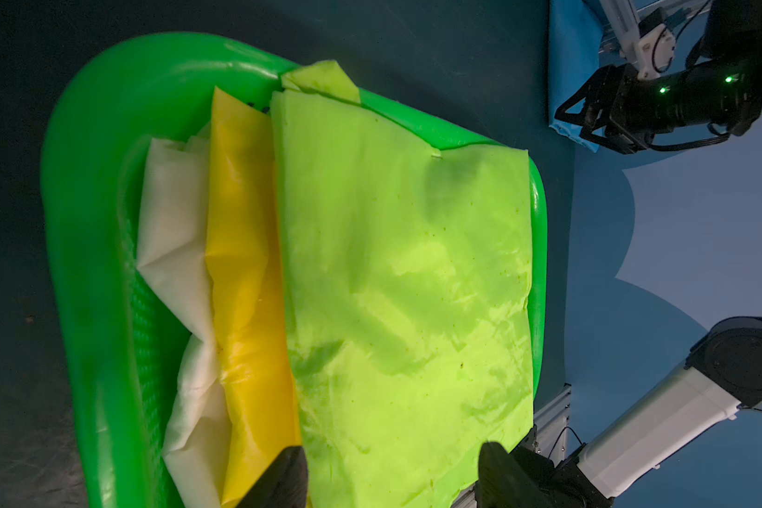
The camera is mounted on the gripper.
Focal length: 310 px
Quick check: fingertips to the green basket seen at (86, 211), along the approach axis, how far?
About 4 cm, forward only.
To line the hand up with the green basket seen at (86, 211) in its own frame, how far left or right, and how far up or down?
Move the gripper 10 cm to the left and 5 cm up.
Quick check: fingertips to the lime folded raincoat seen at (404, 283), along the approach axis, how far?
About 9 cm, forward only.
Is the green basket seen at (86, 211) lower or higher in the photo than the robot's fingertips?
The green basket seen at (86, 211) is higher in the photo.
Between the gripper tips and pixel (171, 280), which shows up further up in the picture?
Pixel (171, 280) is further up in the picture.
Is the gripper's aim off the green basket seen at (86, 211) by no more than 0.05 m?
No.
